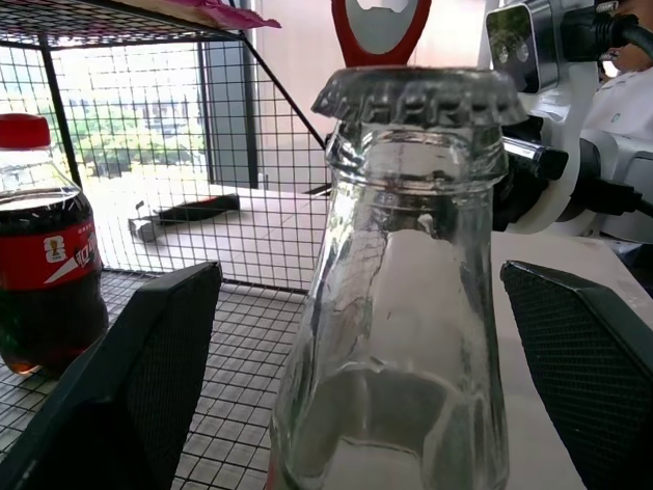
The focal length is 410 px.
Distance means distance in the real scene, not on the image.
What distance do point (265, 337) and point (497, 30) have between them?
234 millimetres

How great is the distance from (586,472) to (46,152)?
27.6 centimetres

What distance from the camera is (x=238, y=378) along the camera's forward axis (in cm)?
25.6

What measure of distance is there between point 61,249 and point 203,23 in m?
0.160

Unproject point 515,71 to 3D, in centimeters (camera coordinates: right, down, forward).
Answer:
(8.8, -8.1, 19.0)

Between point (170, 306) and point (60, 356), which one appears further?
point (60, 356)

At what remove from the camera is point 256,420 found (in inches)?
8.79

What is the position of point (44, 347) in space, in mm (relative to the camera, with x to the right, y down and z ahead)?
(-174, 63, 250)

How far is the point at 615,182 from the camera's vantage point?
0.696 ft

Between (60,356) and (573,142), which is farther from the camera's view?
(60,356)

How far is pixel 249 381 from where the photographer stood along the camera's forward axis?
25.3 centimetres

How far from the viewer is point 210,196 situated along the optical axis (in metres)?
0.567

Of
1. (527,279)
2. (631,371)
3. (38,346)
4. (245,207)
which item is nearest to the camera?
(631,371)

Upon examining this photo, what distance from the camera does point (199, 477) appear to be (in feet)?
0.629

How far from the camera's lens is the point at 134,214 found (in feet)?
1.777

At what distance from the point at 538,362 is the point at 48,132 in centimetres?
25.8

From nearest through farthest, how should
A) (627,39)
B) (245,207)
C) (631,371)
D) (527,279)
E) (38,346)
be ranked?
(631,371) < (527,279) < (627,39) < (38,346) < (245,207)

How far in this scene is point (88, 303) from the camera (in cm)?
25.9

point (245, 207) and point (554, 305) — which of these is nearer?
point (554, 305)

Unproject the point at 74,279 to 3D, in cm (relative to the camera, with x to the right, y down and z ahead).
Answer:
(-15.1, 2.1, 24.3)

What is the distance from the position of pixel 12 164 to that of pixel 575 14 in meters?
0.281

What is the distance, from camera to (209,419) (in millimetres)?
224
